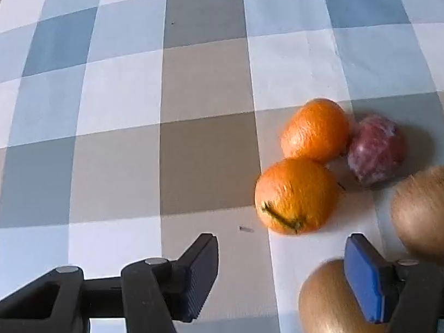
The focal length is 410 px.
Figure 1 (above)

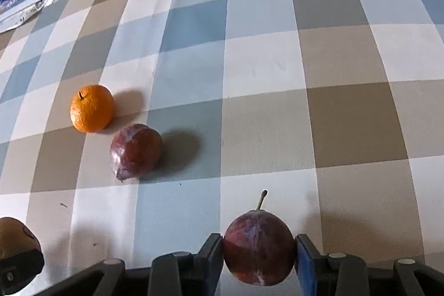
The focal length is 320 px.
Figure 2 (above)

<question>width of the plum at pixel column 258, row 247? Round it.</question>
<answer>3 cm</answer>
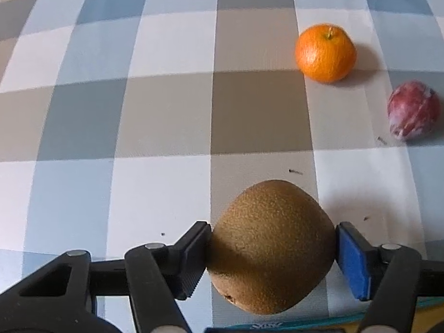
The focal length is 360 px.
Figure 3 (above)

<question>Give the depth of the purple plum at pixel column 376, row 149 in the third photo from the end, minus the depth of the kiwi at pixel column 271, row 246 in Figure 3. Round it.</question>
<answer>9 cm</answer>
